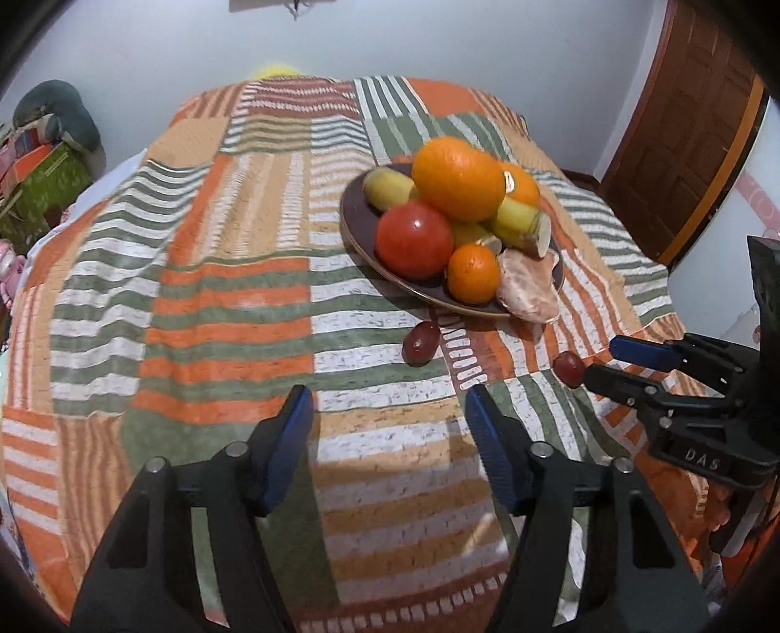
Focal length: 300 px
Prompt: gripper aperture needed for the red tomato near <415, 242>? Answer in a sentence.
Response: The span of the red tomato near <415, 242> from edge to edge is 4.7 cm.

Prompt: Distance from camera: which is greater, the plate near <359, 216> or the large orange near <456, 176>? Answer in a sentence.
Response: Between the plate near <359, 216> and the large orange near <456, 176>, the greater distance from the camera belongs to the plate.

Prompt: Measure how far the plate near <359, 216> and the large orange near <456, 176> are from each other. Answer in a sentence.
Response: distance from the plate near <359, 216> to the large orange near <456, 176> is roughly 8.5 cm

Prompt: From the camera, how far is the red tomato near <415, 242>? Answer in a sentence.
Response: Measured from the camera, the red tomato near <415, 242> is 16.8 cm away.

